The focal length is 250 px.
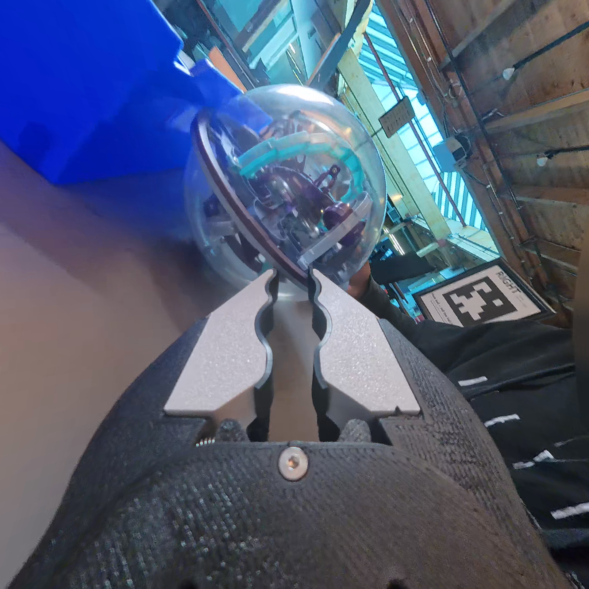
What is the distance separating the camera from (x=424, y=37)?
156.65 inches

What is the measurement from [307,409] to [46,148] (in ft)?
0.79

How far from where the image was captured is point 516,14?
2.81 meters

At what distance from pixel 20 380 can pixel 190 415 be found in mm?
73

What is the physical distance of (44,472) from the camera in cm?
7.9

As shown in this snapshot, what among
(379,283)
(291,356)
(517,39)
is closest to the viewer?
(291,356)

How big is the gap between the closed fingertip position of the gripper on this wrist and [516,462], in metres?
0.32

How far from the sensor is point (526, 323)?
39.8 cm

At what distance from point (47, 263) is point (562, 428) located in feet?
1.47

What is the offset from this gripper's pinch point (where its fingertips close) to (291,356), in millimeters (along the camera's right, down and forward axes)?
(-3, 75, 90)

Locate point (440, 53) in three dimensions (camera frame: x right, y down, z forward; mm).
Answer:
(2387, -3932, 4027)

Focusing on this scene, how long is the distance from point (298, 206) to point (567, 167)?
519.1 centimetres

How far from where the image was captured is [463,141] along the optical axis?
4132 millimetres

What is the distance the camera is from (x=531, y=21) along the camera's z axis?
2699 mm

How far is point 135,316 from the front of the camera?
5.26 inches

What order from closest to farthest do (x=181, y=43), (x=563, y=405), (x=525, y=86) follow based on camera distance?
(x=181, y=43) < (x=563, y=405) < (x=525, y=86)

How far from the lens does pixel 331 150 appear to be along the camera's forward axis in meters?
0.16

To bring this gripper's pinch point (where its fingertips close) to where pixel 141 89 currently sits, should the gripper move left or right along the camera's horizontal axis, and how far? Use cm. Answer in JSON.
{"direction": "left", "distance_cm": 6.8}

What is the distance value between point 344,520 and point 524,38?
194.27 inches

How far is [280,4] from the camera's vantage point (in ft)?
13.22

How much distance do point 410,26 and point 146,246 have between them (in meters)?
6.01

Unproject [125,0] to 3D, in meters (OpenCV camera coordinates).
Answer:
(-0.063, -0.109, 0.092)

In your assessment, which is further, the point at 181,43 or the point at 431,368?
the point at 181,43

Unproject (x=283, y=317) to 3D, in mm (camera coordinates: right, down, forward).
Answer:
(-12, 26, 275)

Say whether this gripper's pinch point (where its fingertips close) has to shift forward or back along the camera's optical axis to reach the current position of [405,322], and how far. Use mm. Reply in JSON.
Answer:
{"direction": "forward", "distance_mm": 348}

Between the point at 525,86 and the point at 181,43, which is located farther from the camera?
the point at 525,86

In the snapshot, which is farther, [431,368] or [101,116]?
[101,116]
